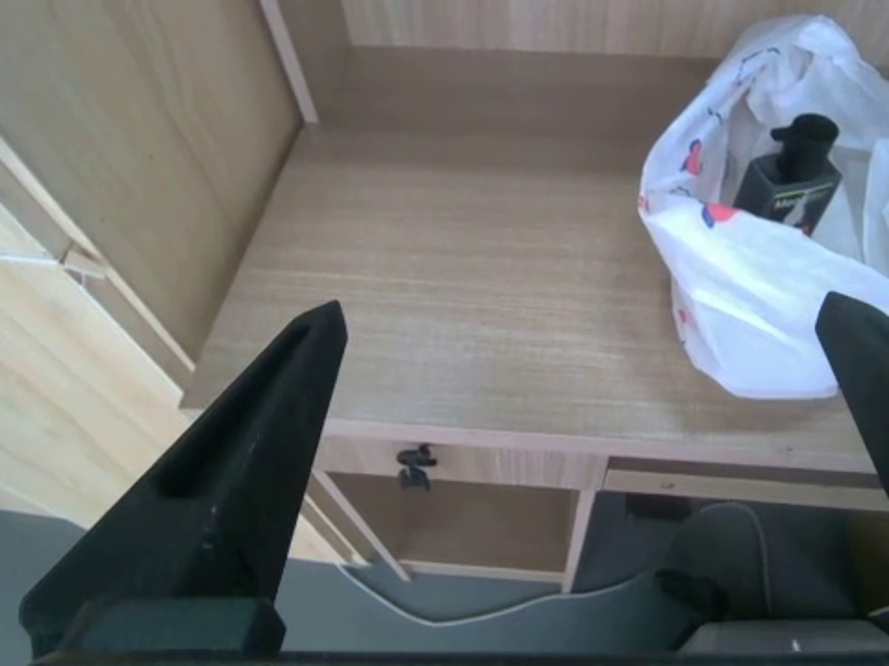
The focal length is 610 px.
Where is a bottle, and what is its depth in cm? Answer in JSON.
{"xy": [791, 178], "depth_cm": 42.3}
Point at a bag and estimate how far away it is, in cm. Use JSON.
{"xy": [754, 274], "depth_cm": 37.7}
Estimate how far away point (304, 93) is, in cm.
57.4
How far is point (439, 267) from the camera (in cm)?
50.1
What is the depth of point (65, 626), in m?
0.065
